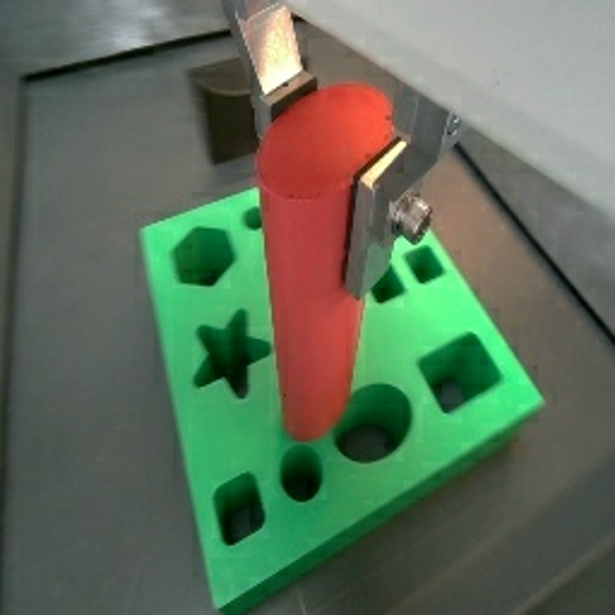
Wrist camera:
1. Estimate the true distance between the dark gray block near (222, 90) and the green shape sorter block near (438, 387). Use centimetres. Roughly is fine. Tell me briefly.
Roughly 38 cm in a straight line.
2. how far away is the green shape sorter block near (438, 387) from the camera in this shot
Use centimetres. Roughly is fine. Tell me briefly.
The depth is 31 cm.
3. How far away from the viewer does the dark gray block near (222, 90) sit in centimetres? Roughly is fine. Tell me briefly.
Somewhere near 48 cm.
